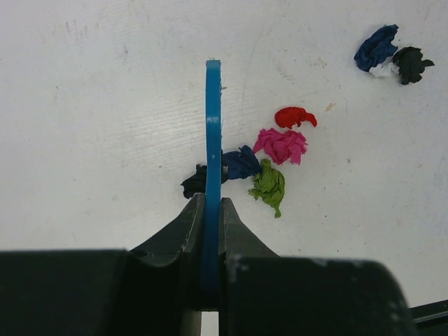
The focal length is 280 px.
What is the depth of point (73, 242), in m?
0.36
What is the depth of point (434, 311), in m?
0.38
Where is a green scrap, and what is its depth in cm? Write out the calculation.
Position in the image: (269, 181)
Edge pixels: (261, 198), (282, 175)
Size in the image = sqrt((282 - 261)**2 + (198 - 175)**2) = 31 px
True size ~ 3.8 cm
Distance = focal length * true size / size in the image = 280 * 3.8 / 31 = 34.3 cm
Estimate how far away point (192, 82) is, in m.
0.34
